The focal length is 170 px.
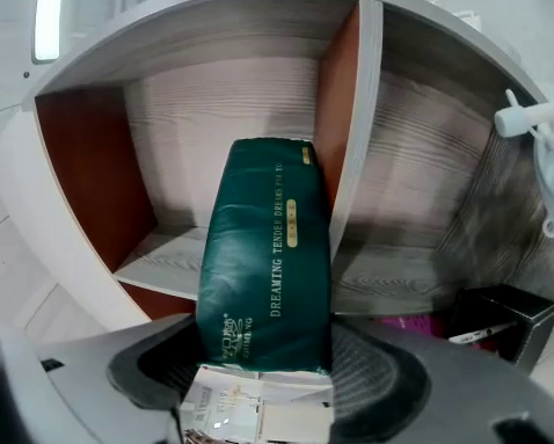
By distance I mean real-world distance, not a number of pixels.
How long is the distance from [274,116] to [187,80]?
0.12 metres

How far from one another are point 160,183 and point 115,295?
721 millimetres

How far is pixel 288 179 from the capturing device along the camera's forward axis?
0.12 metres

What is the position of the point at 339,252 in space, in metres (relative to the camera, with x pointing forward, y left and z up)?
(0.261, -0.095, -0.045)

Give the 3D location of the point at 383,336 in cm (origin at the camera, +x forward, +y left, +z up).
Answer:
(6.5, -4.9, -5.1)

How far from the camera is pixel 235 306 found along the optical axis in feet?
0.30

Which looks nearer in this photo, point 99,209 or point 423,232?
point 99,209

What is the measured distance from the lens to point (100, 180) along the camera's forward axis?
0.16 m

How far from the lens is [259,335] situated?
0.282 ft

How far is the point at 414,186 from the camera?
8.73 inches

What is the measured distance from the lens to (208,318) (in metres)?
0.09

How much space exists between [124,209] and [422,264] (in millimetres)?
481

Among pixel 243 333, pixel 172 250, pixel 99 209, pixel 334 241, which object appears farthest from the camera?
pixel 172 250

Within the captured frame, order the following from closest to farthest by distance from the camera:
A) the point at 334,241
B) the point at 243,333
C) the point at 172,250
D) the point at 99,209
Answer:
the point at 243,333 → the point at 334,241 → the point at 99,209 → the point at 172,250

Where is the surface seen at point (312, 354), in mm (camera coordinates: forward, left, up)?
(83, -21, -73)

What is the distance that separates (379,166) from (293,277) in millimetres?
202

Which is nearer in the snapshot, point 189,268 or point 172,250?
point 189,268

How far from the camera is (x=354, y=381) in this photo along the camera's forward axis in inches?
2.65

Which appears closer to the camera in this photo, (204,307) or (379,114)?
(204,307)

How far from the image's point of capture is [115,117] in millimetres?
165

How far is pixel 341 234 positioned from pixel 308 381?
0.74m

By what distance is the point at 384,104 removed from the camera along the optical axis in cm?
17.3

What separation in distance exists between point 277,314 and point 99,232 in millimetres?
249
